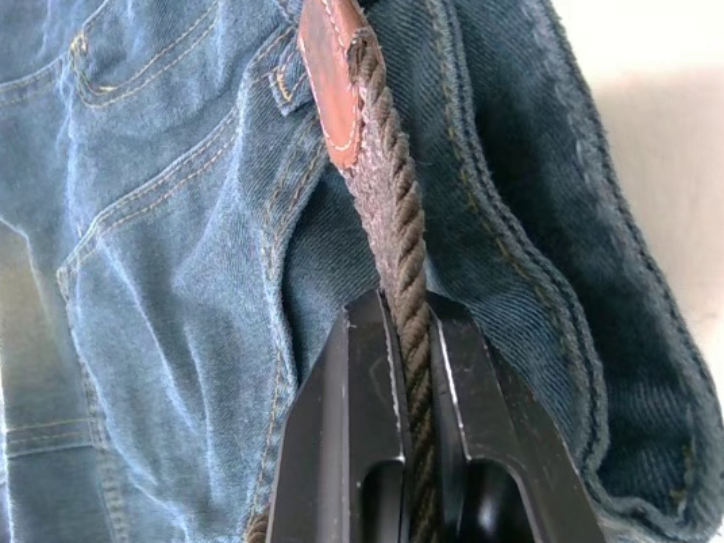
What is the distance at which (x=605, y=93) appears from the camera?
9.2cm

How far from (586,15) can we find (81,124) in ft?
0.667

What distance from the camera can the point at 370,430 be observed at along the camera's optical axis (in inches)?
2.38

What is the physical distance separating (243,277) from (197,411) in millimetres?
56

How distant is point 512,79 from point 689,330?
0.054 meters

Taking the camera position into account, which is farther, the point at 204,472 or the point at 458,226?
the point at 204,472

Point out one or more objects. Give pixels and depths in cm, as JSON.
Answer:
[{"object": "belt", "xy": [388, 228], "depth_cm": 8.1}]

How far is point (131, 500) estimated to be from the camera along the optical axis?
8.67 inches

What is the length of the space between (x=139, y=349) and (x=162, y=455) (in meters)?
0.042

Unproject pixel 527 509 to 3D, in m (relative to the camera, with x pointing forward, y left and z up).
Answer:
(0.055, -0.017, -0.025)

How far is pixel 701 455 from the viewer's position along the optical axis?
0.085 meters

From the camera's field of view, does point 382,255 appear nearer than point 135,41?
Yes

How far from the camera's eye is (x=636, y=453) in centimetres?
9.2

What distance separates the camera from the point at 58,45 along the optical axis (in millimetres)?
232

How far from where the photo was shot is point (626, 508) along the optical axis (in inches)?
3.40

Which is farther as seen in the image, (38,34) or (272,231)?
(38,34)

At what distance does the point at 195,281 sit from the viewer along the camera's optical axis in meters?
0.183

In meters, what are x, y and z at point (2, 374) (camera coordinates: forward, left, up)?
(0.262, 0.180, -0.052)
